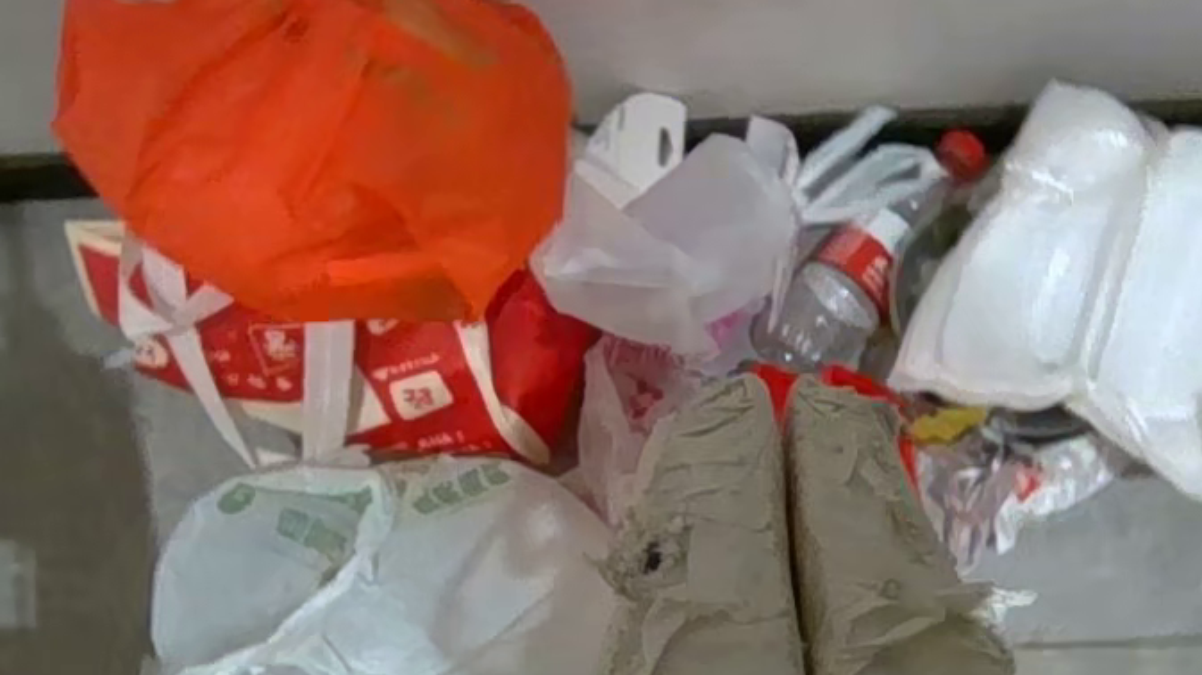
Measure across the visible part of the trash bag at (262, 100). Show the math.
Real size ≈ 23.6 cm
Edge pixels: (58, 100), (570, 100)
Apparent size = 570 - 58 = 512 px
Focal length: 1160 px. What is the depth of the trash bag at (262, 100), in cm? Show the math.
Depth = focal length * real size / apparent size = 1160 * 23.6 / 512 = 53.5 cm
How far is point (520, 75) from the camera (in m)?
0.566
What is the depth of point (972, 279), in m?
0.690
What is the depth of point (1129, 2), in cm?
69.8
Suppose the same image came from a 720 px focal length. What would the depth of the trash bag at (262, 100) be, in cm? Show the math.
Depth = focal length * real size / apparent size = 720 * 23.6 / 512 = 33.2 cm
